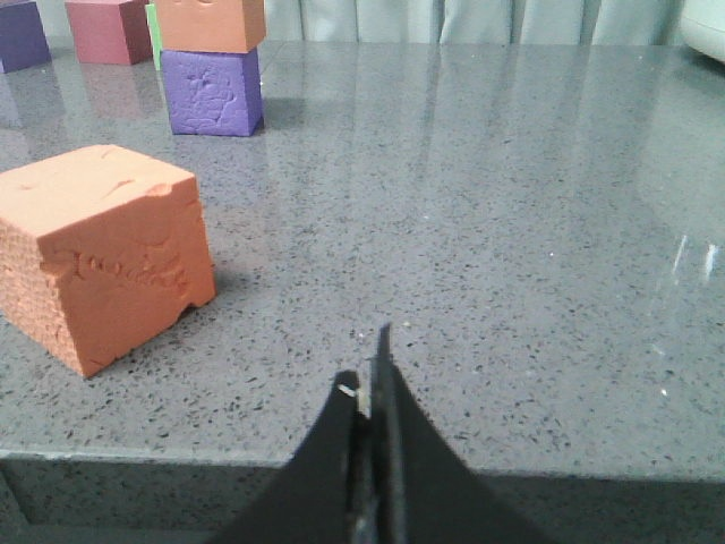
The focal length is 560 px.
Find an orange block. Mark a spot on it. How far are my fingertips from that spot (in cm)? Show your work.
Where the fingertips would meet: pixel (373, 411), depth ≈ 11.7 cm
Orange block: pixel (195, 25), depth ≈ 37.8 cm
Forward = object depth - fingertip depth = 37.8 - 11.7 = 26.1 cm
Right of the fingertips ≈ -11.3 cm
Down from the fingertips ≈ -18.9 cm
Total distance = √(forward² + right² + down²) = √(26.1² + (-11.3)² + (-18.9)²) = 34.1 cm
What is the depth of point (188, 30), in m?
0.379
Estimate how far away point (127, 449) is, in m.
0.180
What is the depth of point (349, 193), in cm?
33.9
